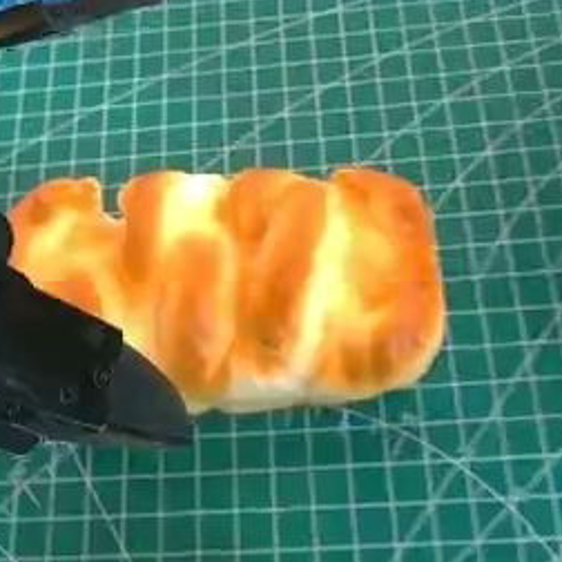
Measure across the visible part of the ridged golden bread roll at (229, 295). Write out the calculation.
Actual span ≈ 5.8 cm
Opposite edges: (224, 174), (234, 412)
Apparent span = √((234 − 224)² + (412 − 174)²) = 238 px
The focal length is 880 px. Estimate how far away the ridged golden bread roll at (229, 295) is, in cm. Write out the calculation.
Distance = focal length × actual span ÷ apparent span = 880 × 5.8 ÷ 238 = 21.4 cm
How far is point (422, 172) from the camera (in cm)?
25.7
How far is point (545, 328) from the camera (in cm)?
23.1
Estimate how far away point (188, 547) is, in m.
0.217
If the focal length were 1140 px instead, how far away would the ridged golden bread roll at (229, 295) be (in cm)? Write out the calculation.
Distance = focal length × actual span ÷ apparent span = 1140 × 5.8 ÷ 238 = 27.8 cm
